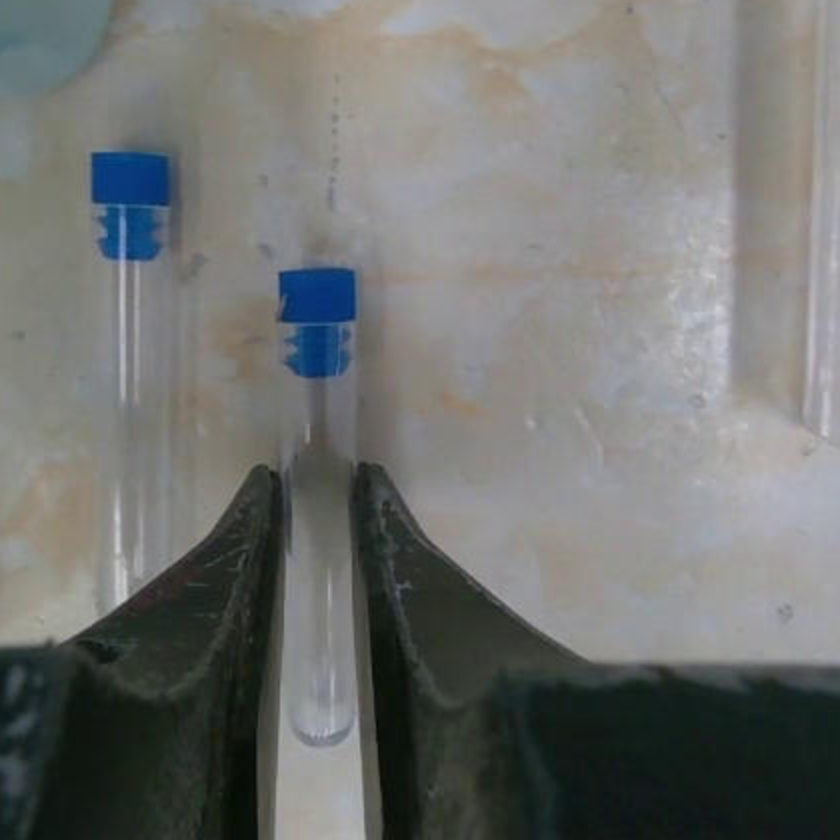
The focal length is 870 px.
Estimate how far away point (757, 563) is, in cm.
14.7
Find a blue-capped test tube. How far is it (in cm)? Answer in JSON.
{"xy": [315, 291], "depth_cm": 13.9}
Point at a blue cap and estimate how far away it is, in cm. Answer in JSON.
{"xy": [127, 175], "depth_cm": 14.1}
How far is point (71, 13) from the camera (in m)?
0.138
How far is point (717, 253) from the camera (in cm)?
14.1
